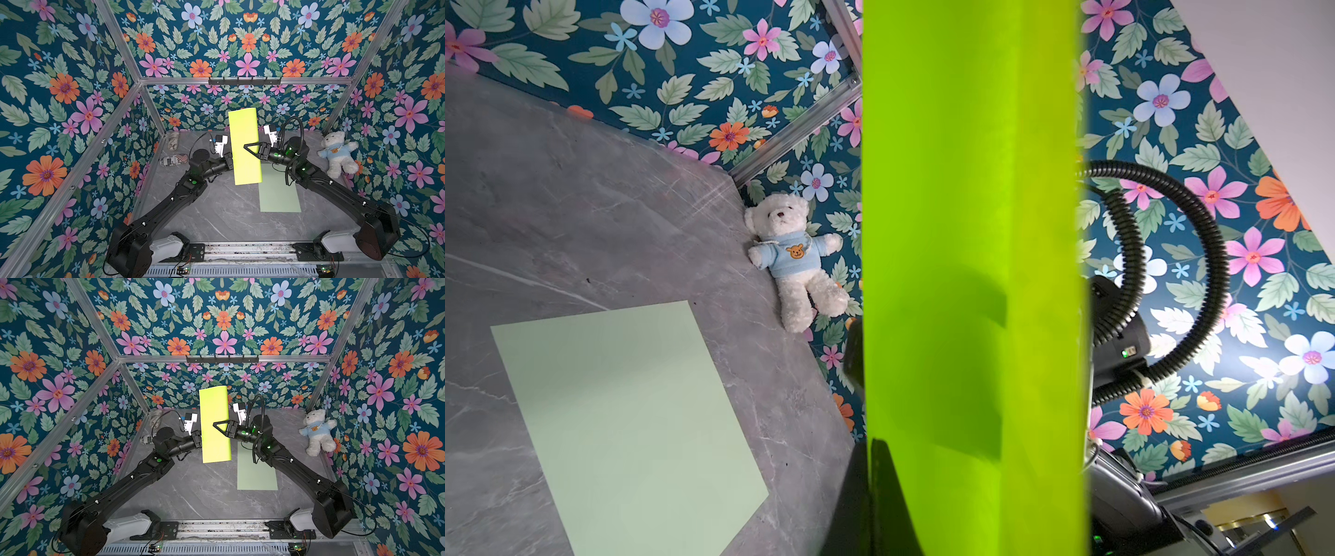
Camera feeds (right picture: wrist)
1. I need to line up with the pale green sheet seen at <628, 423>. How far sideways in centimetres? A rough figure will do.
left 28
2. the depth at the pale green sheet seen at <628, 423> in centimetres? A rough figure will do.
35
